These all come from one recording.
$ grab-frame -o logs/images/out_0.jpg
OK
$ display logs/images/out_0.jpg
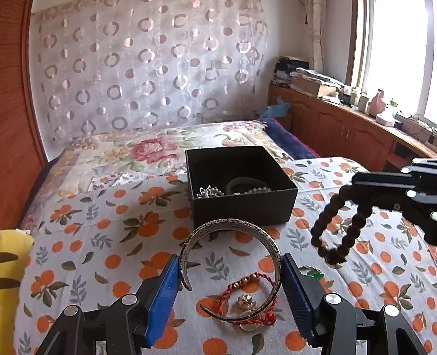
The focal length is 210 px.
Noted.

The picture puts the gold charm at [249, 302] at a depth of 0.17 metres.
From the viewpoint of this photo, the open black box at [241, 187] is 0.33 metres away.
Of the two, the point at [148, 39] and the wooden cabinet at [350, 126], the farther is the point at [148, 39].
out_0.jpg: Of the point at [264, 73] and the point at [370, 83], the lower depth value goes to the point at [370, 83].
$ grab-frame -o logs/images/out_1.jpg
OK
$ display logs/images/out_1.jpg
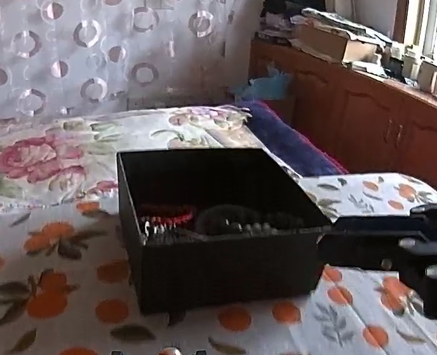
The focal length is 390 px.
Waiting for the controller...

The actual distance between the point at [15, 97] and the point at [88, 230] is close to 1.86 metres.
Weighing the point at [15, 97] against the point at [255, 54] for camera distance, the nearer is the point at [15, 97].
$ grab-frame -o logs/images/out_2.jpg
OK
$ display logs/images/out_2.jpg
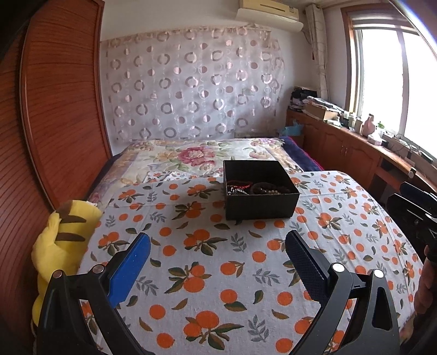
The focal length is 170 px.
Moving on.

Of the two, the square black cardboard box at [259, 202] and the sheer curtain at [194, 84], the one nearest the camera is the square black cardboard box.
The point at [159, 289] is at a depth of 0.18 metres.
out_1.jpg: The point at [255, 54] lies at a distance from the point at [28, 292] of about 2.28 metres.
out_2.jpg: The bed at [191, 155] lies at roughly 1.18 metres from the camera.
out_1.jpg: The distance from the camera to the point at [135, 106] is 2.18 metres.
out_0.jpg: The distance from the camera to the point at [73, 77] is 1.47 metres.
